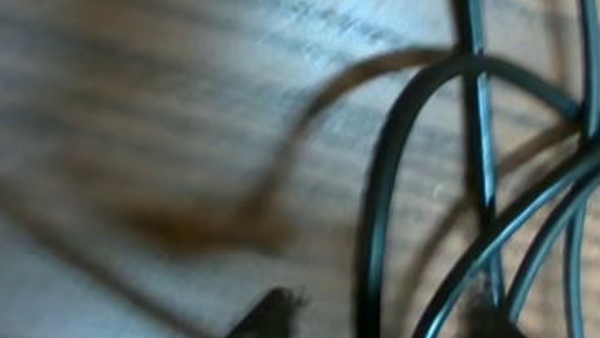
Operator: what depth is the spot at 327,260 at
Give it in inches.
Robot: Around 4.9 in
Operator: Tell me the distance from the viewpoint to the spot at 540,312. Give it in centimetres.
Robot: Around 13.9 cm
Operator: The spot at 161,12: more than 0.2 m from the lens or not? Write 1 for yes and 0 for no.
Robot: 0
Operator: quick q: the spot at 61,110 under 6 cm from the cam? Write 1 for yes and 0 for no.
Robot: 0
